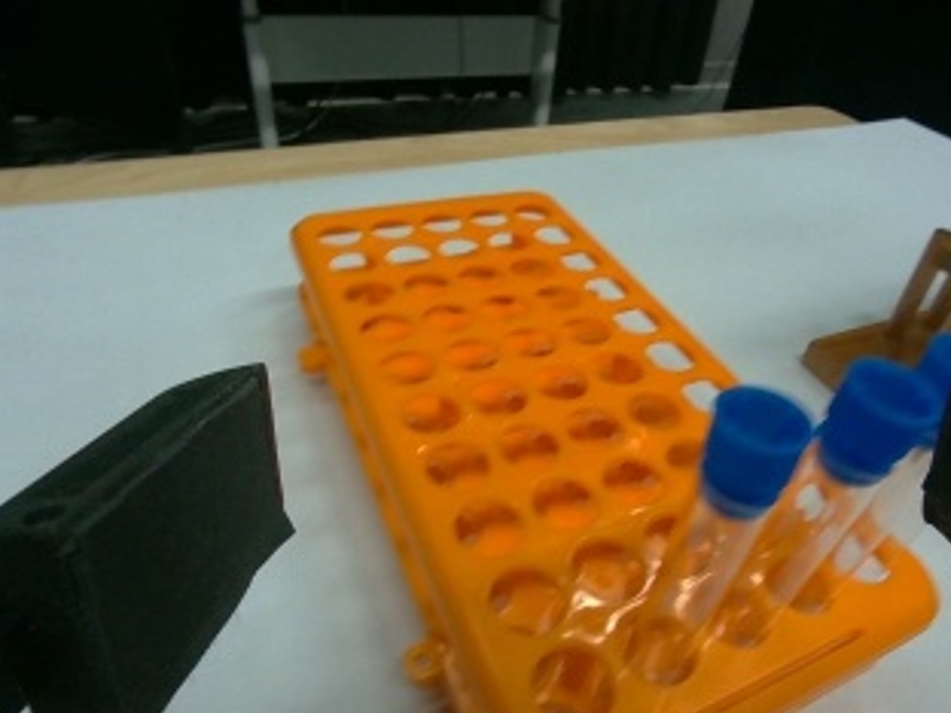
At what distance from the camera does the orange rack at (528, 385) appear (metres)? 0.22m.
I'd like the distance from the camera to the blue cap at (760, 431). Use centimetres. 11cm.
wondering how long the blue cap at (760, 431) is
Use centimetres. 2cm.
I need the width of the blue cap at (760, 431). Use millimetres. 13mm.
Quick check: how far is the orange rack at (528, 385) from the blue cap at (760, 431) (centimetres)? 12cm.
